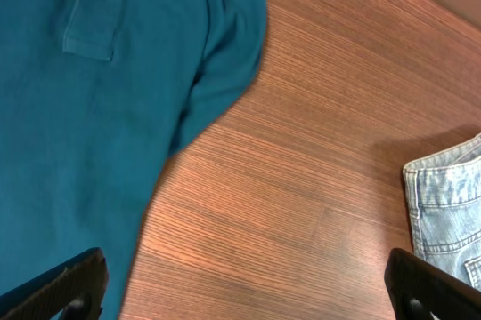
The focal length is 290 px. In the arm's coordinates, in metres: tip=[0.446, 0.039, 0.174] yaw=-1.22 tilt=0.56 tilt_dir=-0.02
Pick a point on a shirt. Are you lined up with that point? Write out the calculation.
Shirt: pixel (71, 133)
Spot straight below the gripper: (203, 208)
Gap right in the image ~ -0.104 m
Gap up in the image ~ 0.060 m
Image right, in the arm's axes = (cos(yaw), sin(yaw)) = (cos(-1.22), sin(-1.22)) = (0.344, -0.939)
Image up, in the arm's axes = (-sin(yaw), cos(yaw)) = (0.939, 0.344)
Move = gap right * image right + gap up * image up = -0.104 * (0.344, -0.939) + 0.060 * (0.939, 0.344) = (0.021, 0.118) m
Goal = tip + move = (0.446, 0.039) + (0.021, 0.118) = (0.467, 0.157) m
Distance to move = sqrt(0.021**2 + 0.118**2) = 0.120 m
Lined up (within 0.02 m)? 0.120 >= 0.02, so no
